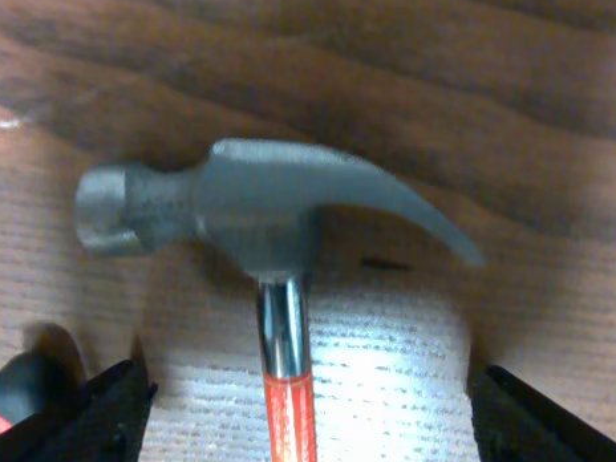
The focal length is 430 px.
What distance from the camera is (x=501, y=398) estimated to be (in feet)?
0.263

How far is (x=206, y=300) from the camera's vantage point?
0.295 feet

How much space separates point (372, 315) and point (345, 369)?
0.048 feet

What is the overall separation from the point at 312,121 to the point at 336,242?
0.078ft

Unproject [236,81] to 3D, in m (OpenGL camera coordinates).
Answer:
(-0.012, 0.026, -0.076)

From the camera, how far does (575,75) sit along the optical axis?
0.248 ft

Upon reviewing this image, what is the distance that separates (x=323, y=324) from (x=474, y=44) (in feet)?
0.199

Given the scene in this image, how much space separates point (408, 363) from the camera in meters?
0.095

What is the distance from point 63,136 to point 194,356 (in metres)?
0.051

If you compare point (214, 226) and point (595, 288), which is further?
point (595, 288)

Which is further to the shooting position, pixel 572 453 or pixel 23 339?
pixel 23 339

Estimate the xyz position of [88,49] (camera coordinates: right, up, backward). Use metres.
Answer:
(-0.038, 0.031, -0.075)

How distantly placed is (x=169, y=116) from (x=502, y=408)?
3.22 inches

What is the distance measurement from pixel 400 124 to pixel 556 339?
0.194 ft

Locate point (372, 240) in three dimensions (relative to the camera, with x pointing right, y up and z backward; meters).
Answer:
(0.013, -0.002, -0.086)

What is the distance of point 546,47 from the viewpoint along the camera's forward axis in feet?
0.244

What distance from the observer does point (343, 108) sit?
0.078 m

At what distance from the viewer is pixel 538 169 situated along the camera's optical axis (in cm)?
8.1

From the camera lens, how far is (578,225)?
0.084 meters

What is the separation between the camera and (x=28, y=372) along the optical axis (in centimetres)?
8.6

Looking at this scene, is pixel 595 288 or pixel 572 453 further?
pixel 595 288
